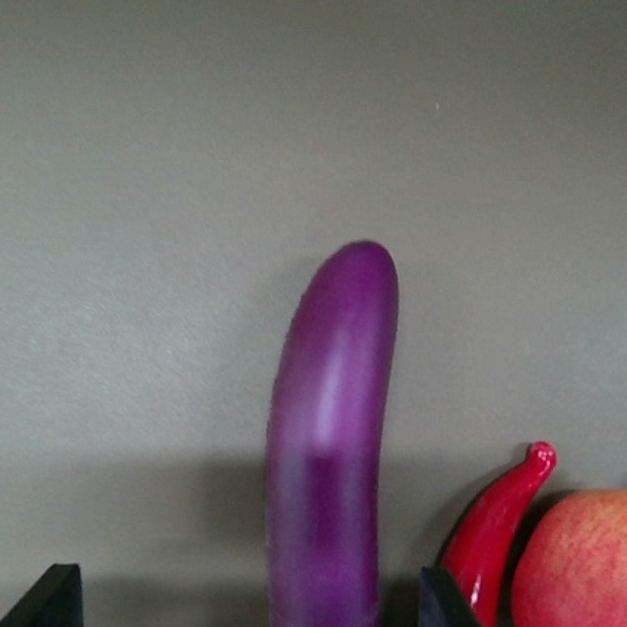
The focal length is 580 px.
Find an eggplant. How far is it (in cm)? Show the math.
Location: (331, 385)
Opposite edges: (267, 473), (378, 477)
Size in the image = sqrt((378 - 267)^2 + (477 - 473)^2) = 111 px
Physical size ≈ 3.6 cm
Distance from the camera = focal length * physical size / size in the image = 580 * 3.6 / 111 = 18.8 cm
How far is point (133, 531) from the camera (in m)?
0.212
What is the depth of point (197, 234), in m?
0.224
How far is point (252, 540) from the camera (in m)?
0.218
